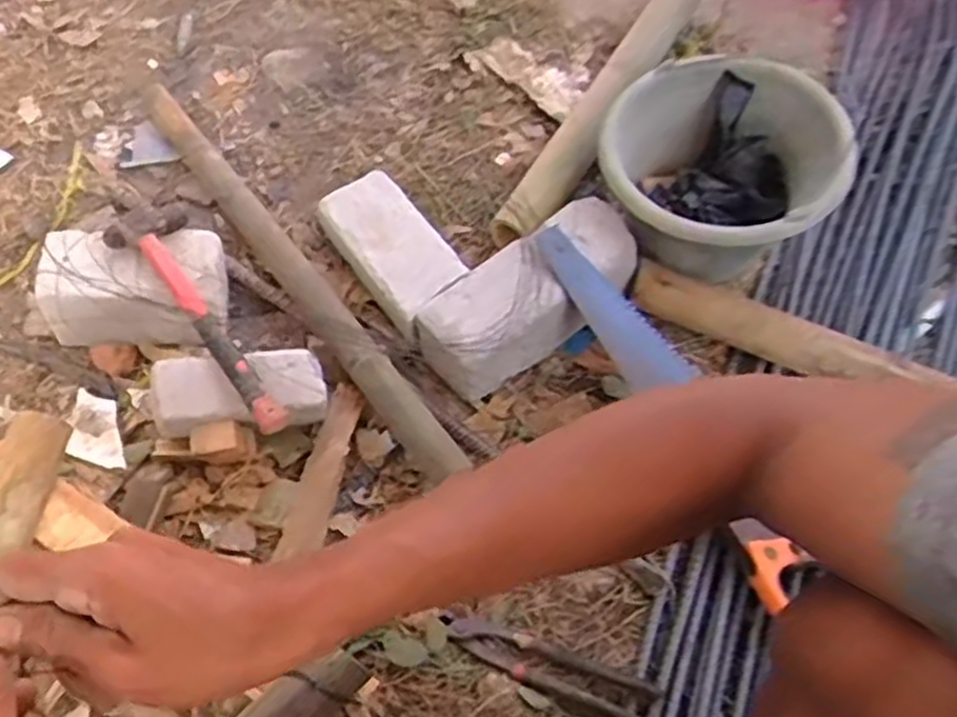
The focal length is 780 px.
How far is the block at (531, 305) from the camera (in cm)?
91.4
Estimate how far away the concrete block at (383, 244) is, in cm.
96.3
